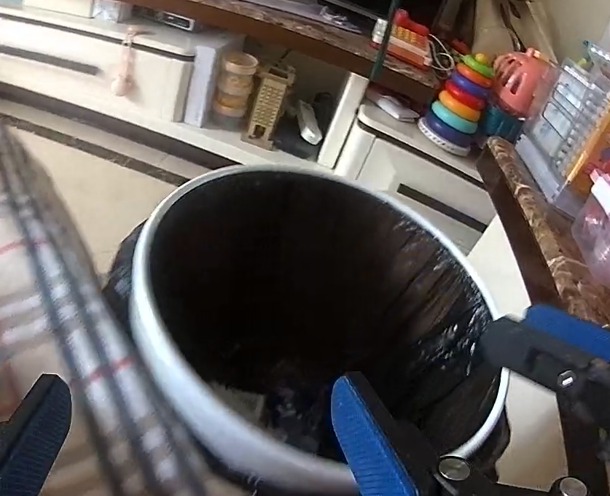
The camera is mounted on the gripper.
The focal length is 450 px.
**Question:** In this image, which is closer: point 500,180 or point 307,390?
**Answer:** point 307,390

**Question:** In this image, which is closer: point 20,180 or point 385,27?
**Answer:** point 20,180

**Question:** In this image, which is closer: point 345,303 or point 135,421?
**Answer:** point 135,421

